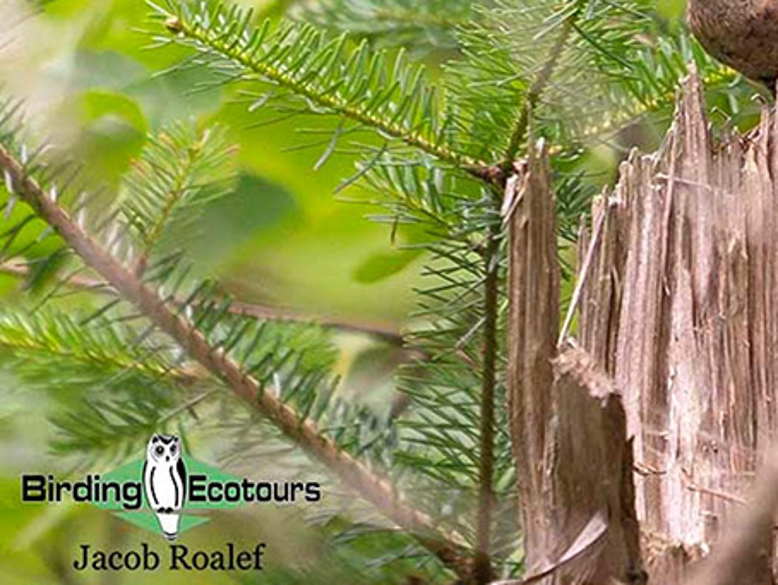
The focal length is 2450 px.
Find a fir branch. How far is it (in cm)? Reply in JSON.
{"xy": [323, 76], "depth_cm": 70.7}
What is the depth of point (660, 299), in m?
0.67
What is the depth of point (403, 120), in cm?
71.4
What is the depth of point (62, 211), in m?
0.71
